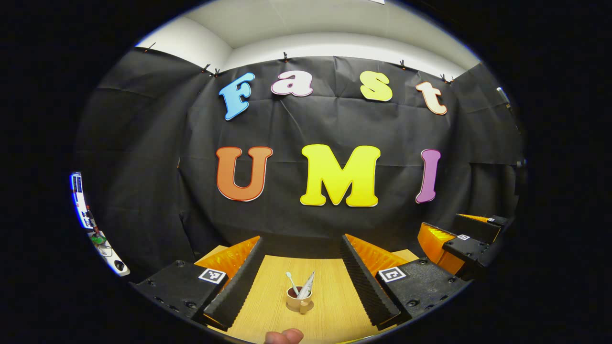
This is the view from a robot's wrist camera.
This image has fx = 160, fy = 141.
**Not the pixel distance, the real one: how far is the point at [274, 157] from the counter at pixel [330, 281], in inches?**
26.2

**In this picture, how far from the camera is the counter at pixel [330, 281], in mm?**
491

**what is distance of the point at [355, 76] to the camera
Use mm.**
665

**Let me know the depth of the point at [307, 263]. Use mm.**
635

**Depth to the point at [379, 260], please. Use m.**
0.087

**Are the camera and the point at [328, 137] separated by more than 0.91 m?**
No

